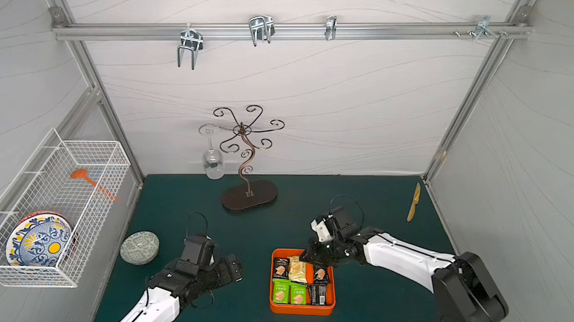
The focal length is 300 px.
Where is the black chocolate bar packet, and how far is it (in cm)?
(318, 288), 90.0 cm
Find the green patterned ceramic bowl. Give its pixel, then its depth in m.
(137, 248), 1.001 m
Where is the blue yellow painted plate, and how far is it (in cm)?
(40, 238), 63.3 cm
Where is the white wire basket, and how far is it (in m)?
(47, 226), 0.633 m
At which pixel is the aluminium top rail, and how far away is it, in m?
(59, 30), 0.786 m
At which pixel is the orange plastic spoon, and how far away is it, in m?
(78, 173), 0.791 m
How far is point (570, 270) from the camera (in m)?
0.677
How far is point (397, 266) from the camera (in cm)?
59.1
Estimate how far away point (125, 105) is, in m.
1.005
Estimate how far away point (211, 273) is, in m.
0.719
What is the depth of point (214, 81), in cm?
95.6
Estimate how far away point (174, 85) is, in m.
0.979
